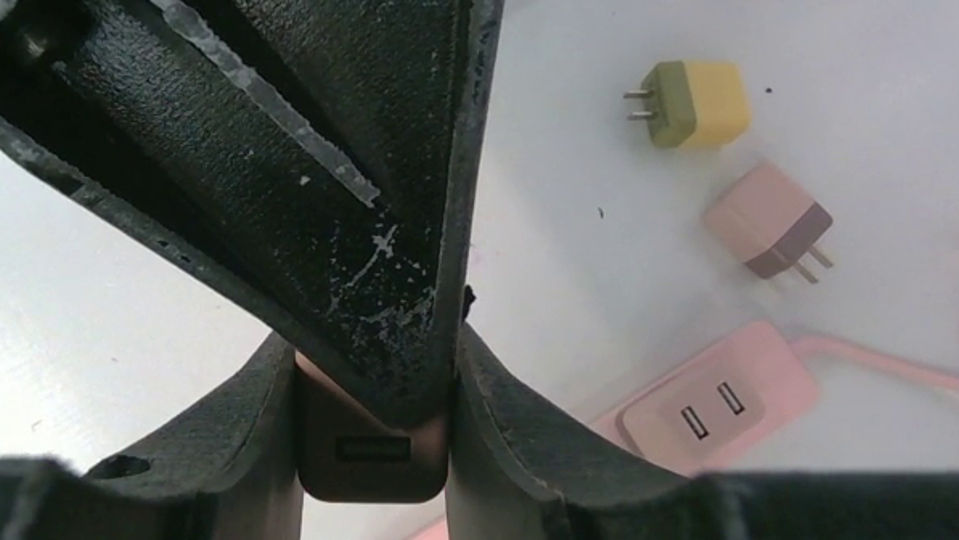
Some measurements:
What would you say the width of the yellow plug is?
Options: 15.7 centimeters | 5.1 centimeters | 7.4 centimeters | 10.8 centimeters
5.1 centimeters

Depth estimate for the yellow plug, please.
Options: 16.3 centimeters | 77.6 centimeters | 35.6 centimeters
35.6 centimeters

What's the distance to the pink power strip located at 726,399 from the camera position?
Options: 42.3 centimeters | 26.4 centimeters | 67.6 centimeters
26.4 centimeters

